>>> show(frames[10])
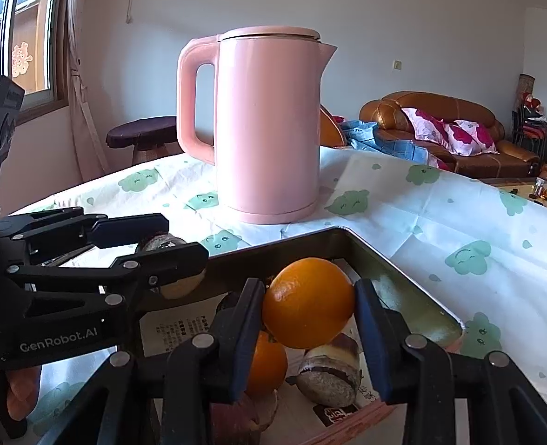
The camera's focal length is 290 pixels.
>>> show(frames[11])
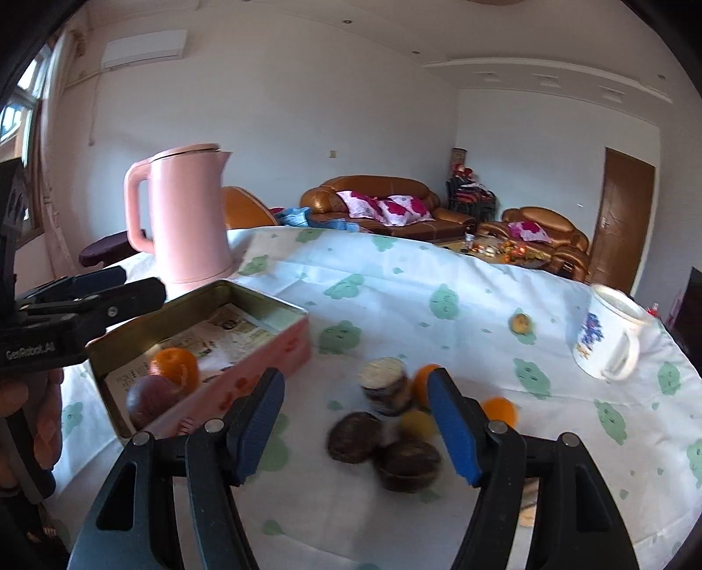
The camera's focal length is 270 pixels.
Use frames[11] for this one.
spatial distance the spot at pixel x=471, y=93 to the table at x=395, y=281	497.3 cm
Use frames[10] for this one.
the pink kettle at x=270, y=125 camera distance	29.5 cm
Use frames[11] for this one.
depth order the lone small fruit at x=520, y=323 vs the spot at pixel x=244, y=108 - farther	the spot at pixel x=244, y=108
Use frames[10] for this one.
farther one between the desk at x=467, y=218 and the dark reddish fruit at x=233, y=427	the desk
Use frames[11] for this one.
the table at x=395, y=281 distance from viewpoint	40.4 cm
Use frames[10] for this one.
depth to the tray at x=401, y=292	19.6 cm
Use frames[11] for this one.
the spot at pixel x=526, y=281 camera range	35.4 cm
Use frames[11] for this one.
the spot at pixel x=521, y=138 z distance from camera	299.5 cm
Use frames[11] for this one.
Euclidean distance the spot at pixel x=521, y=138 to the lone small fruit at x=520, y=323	439.5 cm
